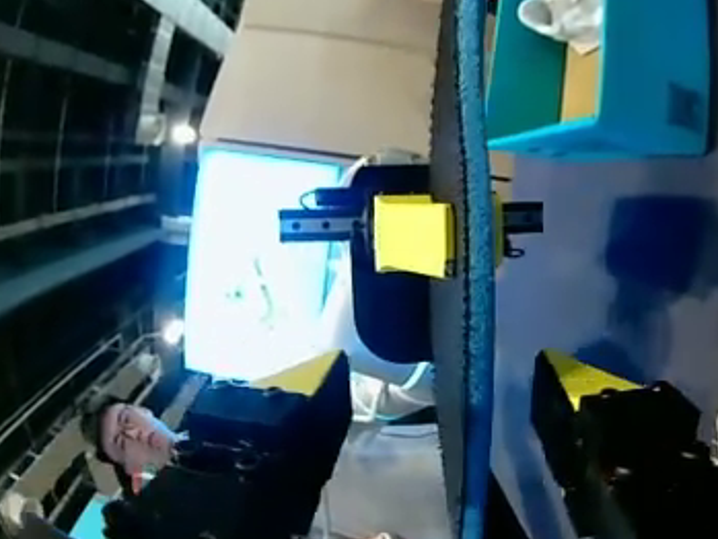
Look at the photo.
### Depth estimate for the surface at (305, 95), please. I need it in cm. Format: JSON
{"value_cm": 194.5}

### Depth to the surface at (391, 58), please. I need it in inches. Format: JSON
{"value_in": 77.7}

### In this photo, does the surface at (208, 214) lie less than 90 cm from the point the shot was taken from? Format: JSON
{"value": false}

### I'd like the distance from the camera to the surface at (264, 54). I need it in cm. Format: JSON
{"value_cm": 195.0}

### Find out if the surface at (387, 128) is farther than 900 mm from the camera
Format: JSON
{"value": true}

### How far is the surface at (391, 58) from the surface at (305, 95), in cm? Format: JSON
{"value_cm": 47.6}

